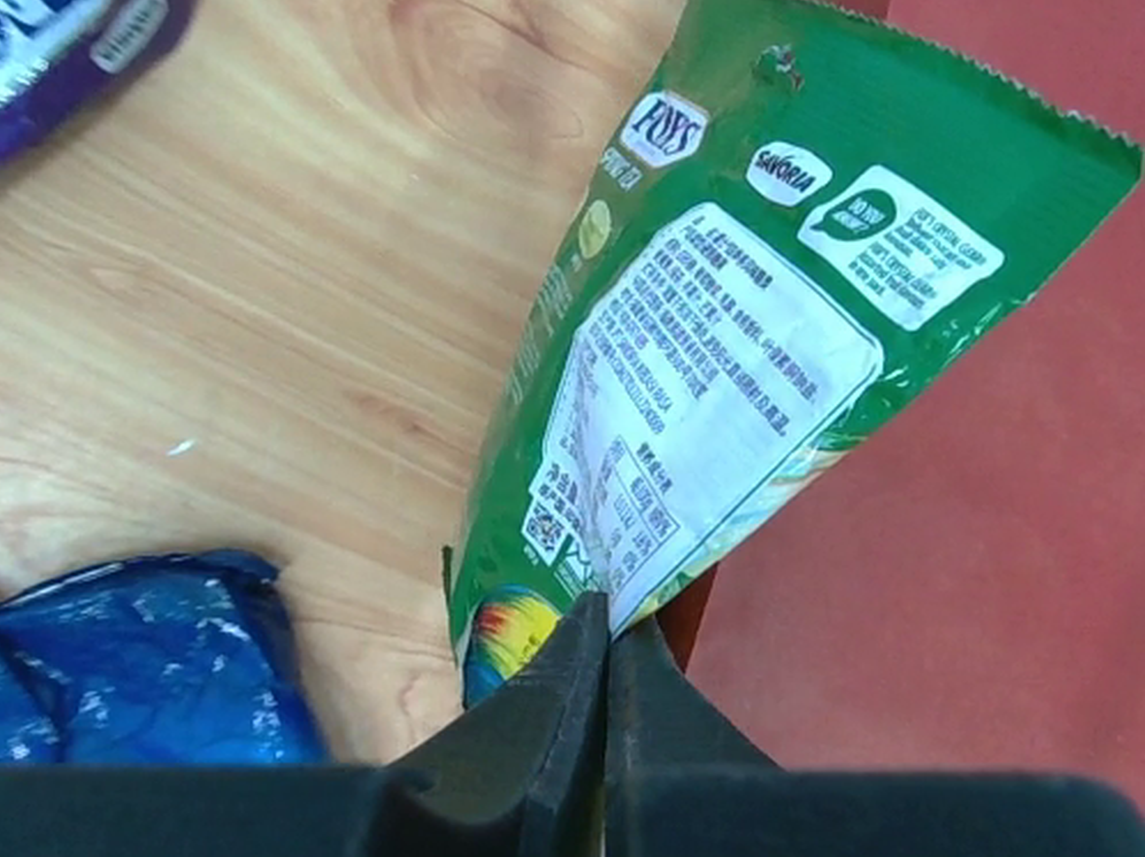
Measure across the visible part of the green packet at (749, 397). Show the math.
Real span ≈ 10.1 cm
Opposite edges: (634, 621), (933, 44)
Apparent span = √((933 − 634)² + (621 − 44)²) = 650 px
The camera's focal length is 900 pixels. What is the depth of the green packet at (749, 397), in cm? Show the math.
Distance from the camera = focal length × real span / apparent span = 900 × 10.1 / 650 = 14.0 cm
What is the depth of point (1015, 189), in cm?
11.9
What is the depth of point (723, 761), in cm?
8.0
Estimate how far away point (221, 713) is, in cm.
23.5
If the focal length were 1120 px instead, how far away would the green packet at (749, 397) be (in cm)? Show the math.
Distance from the camera = focal length × real span / apparent span = 1120 × 10.1 / 650 = 17.4 cm
